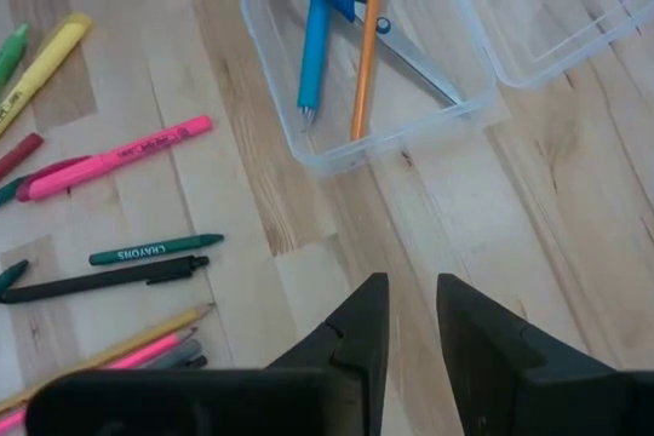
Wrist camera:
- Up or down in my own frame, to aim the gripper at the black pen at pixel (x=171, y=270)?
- Move down.
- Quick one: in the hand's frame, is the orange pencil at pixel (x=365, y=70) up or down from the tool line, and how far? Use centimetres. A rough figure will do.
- It's 6 centimeters up in the gripper's frame.
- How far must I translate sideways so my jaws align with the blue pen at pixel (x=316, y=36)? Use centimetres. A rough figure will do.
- 5 centimeters to the left, approximately.
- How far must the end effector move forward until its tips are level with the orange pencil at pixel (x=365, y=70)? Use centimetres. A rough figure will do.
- 18 centimeters more.
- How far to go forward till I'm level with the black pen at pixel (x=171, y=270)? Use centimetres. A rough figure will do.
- Something like 12 centimeters.
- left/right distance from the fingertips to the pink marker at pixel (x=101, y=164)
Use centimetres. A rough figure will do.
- Roughly 20 centimeters to the left.
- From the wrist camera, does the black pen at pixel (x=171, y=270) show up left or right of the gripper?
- Left!
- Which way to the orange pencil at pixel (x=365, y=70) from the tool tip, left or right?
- left
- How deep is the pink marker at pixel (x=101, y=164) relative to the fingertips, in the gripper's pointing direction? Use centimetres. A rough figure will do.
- 16 centimeters along the approach axis.
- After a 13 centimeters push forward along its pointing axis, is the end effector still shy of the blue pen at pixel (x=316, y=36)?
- Yes.
